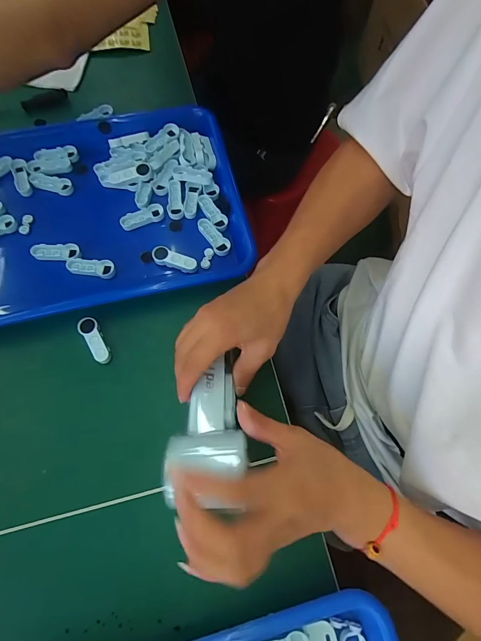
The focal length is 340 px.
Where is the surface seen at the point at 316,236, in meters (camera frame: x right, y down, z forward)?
(0.067, -0.074, 0.298)

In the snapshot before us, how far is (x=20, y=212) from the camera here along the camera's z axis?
38.2 cm

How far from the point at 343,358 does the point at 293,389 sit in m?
0.09

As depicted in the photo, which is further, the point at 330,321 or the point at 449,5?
the point at 330,321

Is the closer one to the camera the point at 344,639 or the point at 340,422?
the point at 344,639

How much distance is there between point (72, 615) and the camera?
0.886 ft

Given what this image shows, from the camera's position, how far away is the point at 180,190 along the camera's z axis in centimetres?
40.4

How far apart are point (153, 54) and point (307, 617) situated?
682mm

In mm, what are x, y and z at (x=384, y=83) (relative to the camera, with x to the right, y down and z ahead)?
(112, -184, 263)

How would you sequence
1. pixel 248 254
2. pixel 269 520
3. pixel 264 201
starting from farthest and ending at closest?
pixel 264 201
pixel 248 254
pixel 269 520

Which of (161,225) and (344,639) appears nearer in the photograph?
(344,639)

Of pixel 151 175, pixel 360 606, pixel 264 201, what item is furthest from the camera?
pixel 264 201

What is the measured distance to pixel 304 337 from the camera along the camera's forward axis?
0.47 meters

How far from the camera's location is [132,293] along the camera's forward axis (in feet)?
1.10

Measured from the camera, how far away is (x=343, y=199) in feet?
1.01

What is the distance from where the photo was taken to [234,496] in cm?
19.8

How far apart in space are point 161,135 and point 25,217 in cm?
18.4

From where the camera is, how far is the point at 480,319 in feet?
0.68

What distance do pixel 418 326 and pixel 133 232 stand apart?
307mm

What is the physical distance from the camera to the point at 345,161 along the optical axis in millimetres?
309

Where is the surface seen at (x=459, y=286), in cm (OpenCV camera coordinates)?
(14.1, -2.2, 21.8)

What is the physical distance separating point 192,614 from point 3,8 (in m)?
0.52

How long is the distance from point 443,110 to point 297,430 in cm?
24.1
